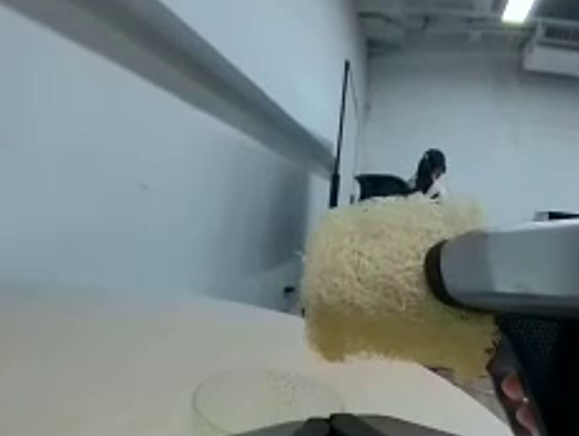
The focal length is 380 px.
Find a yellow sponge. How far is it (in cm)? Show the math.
Position in the image: (366, 293)
Edge pixels: (400, 197), (400, 359)
Apparent span = 359 − 197 = 162 px
True span ≈ 6.6 cm
Distance = focal length × true span / apparent span = 380 × 6.6 / 162 = 15.5 cm
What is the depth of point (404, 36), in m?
3.923
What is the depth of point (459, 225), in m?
0.141
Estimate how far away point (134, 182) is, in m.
1.101
